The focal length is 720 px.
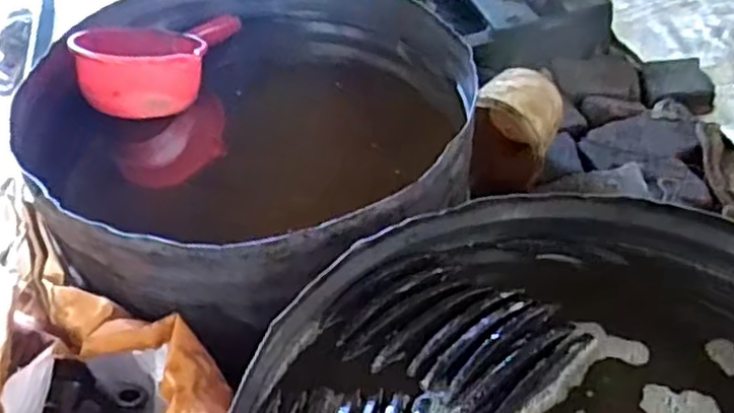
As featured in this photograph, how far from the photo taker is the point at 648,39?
139.6 centimetres

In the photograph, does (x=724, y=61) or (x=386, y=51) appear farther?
(x=724, y=61)

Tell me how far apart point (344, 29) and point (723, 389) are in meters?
0.598

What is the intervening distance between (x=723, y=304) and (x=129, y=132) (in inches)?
27.45

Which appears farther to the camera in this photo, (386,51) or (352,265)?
(386,51)

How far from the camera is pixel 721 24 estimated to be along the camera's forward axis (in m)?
1.392

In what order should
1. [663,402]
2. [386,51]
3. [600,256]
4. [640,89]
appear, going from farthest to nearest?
[640,89] > [386,51] > [600,256] > [663,402]

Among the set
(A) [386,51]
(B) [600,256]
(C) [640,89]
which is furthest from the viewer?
(C) [640,89]

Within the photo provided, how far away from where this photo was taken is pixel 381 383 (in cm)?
63.5

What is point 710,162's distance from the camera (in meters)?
1.139

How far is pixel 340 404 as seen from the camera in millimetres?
616

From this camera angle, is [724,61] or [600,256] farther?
[724,61]

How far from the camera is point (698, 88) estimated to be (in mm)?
1223

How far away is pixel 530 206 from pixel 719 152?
1.940ft

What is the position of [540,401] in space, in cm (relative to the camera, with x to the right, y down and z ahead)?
(14.8, 16.6, 61.6)

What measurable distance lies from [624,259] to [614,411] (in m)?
0.152

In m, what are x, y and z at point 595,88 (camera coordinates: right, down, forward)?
(0.398, -0.205, 1.252)

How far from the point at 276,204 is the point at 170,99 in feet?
0.774

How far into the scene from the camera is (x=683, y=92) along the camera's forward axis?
1219mm

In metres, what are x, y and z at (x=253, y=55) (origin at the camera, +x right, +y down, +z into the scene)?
(-0.164, -0.218, 1.031)

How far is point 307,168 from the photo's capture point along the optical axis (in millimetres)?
1067

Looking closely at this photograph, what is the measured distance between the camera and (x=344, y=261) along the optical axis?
0.669 m

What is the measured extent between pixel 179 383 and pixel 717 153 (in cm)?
91.2
